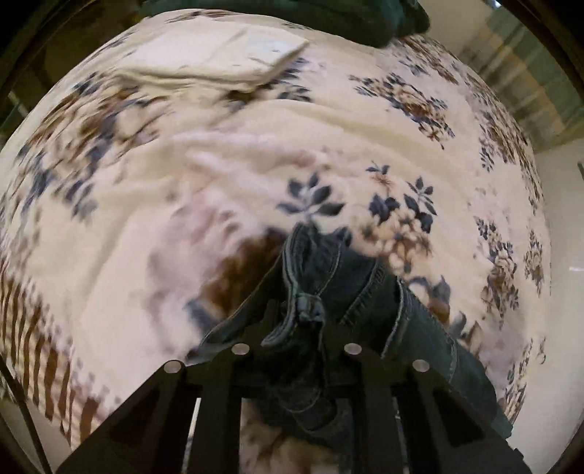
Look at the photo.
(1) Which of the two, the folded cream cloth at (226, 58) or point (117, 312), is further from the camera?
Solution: the folded cream cloth at (226, 58)
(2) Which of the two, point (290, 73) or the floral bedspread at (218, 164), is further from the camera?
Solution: point (290, 73)
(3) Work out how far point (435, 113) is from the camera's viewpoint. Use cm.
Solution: 32.5 centimetres
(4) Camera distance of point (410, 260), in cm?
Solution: 22.4 centimetres
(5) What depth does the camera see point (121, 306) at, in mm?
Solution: 155 millimetres
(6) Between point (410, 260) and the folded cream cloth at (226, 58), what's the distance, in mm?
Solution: 339 millimetres
